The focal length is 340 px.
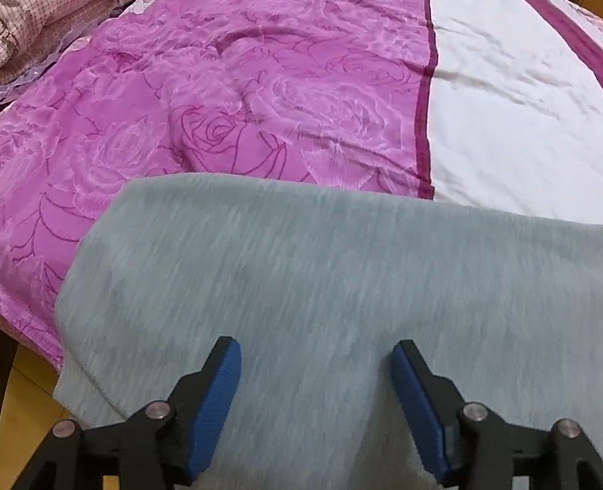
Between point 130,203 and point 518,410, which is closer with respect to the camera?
point 518,410

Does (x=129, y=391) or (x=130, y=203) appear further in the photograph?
(x=130, y=203)

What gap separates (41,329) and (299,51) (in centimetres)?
28.4

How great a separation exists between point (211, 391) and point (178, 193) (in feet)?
0.312

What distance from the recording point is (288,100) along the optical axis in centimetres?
20.3

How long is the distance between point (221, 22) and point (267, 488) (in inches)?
15.47

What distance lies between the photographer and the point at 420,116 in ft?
0.689

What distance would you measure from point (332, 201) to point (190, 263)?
2.68 inches

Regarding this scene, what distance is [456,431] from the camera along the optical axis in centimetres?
6.6

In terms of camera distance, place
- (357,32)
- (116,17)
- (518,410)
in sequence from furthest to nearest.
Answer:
(116,17) → (357,32) → (518,410)

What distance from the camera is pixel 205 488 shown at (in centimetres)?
10.1

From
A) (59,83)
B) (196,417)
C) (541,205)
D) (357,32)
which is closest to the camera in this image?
(196,417)

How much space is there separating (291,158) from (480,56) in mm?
290

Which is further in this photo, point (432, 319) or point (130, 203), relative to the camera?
point (130, 203)

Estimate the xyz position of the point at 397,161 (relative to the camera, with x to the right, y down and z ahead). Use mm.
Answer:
(54, -48, 180)

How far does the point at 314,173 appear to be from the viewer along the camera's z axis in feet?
0.555

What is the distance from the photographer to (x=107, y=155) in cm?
19.0

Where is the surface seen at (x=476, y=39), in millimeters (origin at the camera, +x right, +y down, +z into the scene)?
(215, -261, 317)

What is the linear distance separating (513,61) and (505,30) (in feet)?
0.401

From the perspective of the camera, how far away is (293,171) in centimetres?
16.7

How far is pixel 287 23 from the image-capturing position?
0.975 feet

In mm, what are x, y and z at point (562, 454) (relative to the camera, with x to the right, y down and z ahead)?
(61, 48, 48)

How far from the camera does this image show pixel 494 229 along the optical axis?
5.68 inches
